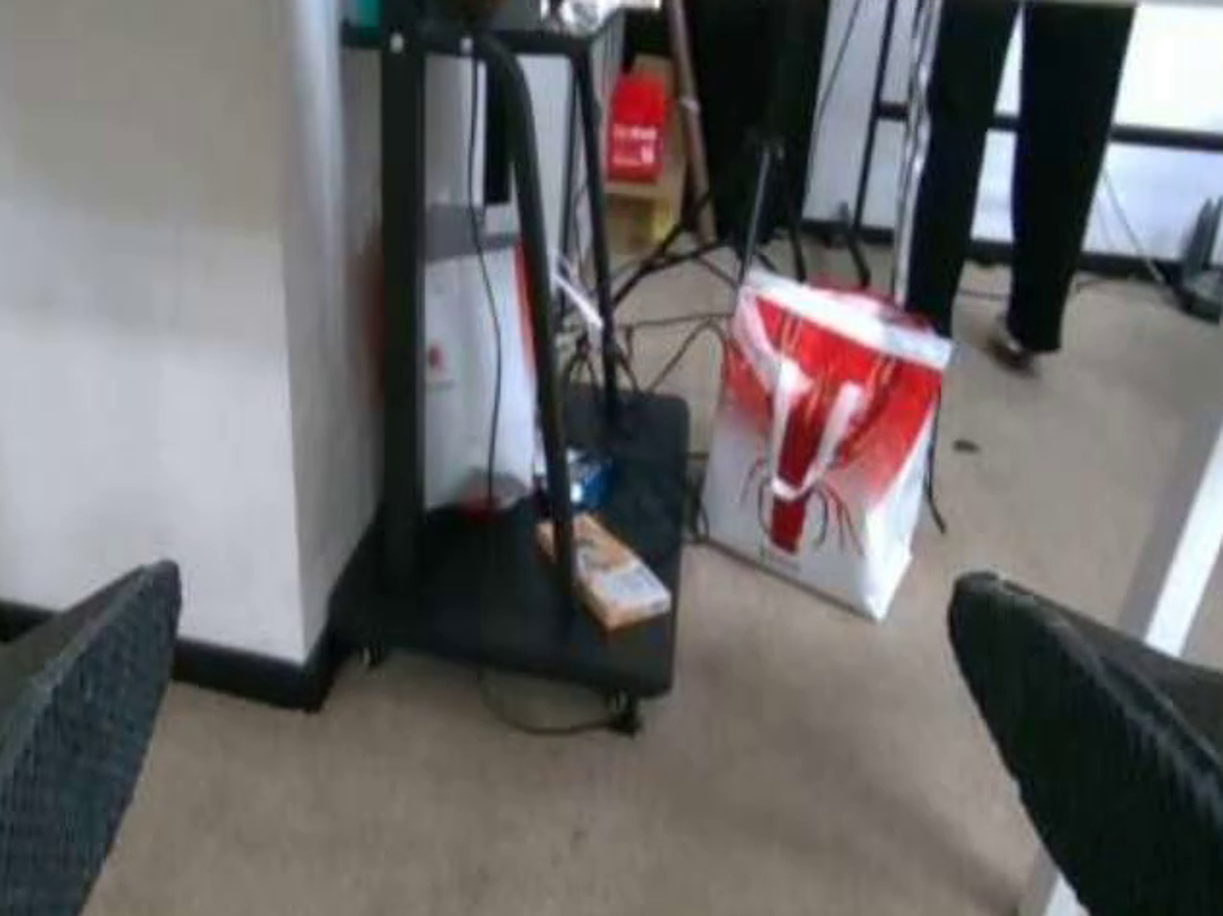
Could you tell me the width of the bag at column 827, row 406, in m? I'd say 0.284 metres.
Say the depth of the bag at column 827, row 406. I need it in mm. The camera is 1247 millimetres from the bag at column 827, row 406.
